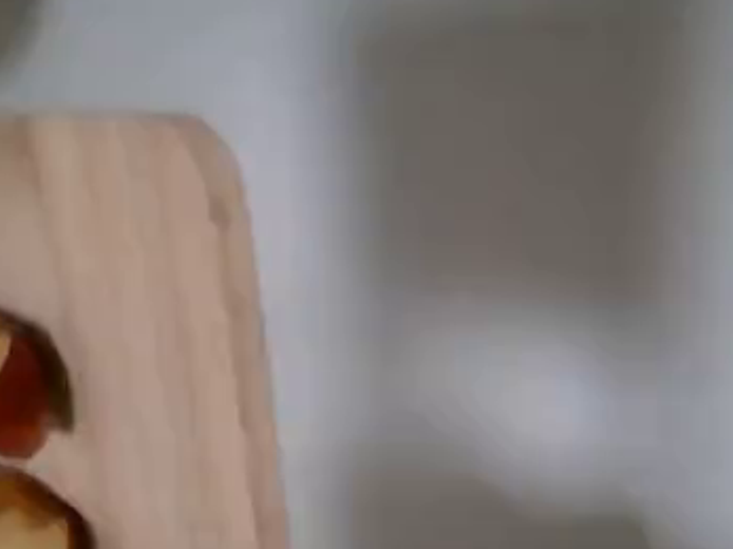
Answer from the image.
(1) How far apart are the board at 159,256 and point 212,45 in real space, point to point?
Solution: ~0.03 meters
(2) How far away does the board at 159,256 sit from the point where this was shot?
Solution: ~0.12 meters
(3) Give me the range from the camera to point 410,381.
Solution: ~0.10 meters
